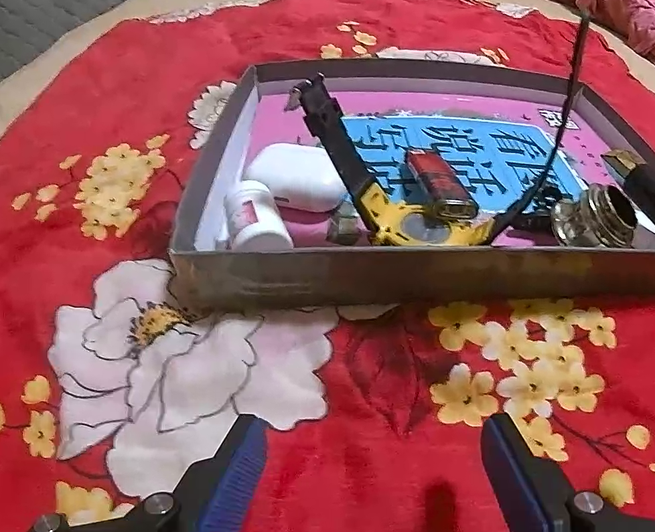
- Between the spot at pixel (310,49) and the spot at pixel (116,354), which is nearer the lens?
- The spot at pixel (116,354)
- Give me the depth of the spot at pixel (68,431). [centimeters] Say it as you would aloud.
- Fourteen centimetres
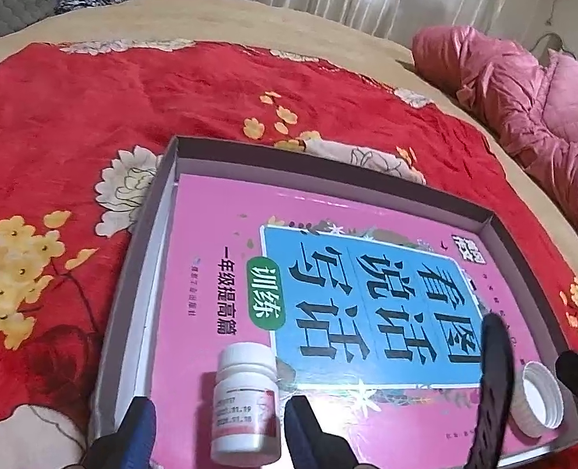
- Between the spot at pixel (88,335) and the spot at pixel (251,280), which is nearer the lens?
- The spot at pixel (88,335)
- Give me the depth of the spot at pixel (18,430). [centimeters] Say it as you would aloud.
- Ten centimetres
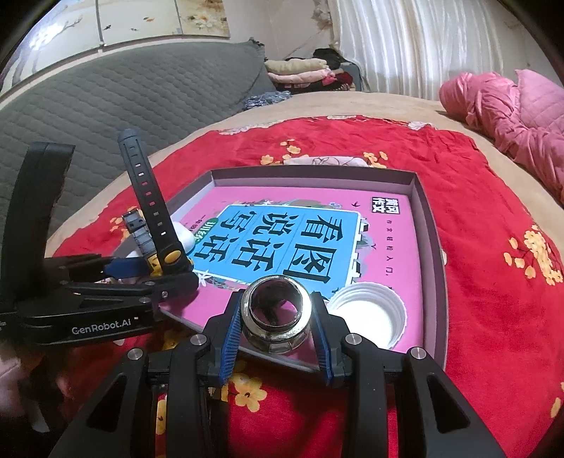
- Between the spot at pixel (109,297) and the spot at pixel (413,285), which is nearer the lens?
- The spot at pixel (109,297)
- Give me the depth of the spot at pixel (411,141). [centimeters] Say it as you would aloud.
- Thirty-seven centimetres
